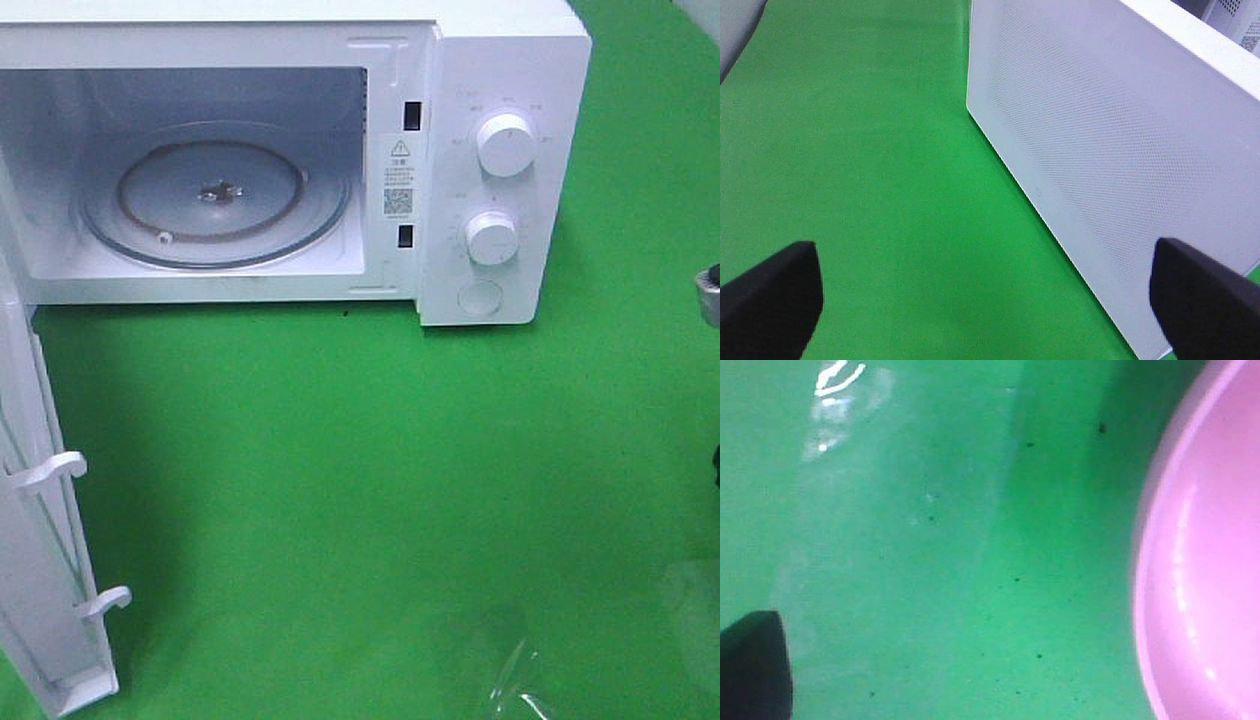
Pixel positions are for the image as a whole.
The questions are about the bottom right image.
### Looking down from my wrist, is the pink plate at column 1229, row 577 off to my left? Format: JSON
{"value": false}

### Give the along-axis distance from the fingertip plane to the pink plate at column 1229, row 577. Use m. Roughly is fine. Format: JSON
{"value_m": 0.08}

